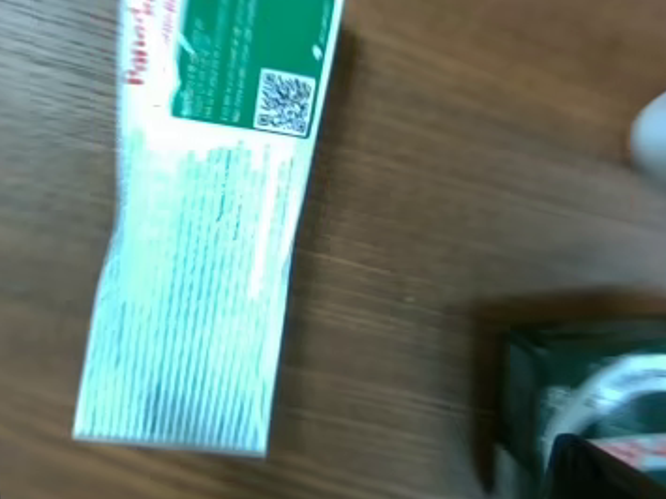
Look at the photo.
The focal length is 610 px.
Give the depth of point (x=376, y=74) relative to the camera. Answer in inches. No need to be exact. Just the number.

7

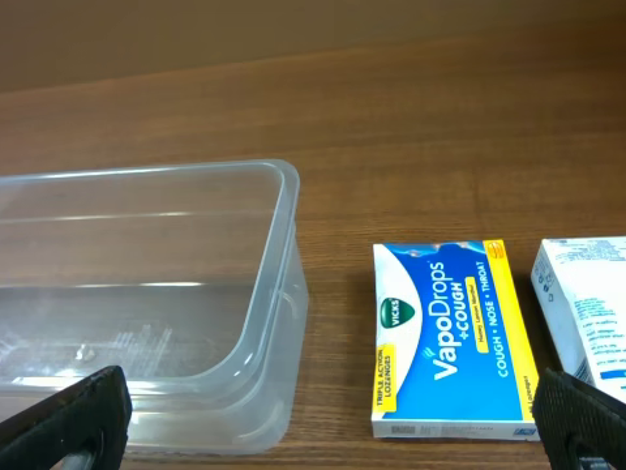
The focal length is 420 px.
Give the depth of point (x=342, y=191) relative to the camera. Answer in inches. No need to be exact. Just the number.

14

